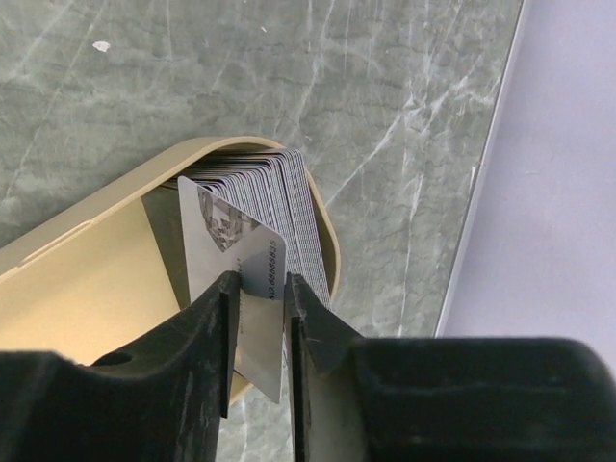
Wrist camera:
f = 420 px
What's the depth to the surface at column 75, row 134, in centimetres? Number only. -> 16
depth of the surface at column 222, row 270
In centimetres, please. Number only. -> 14
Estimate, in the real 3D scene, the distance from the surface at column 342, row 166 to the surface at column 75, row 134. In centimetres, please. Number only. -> 14
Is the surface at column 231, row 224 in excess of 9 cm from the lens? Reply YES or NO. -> YES
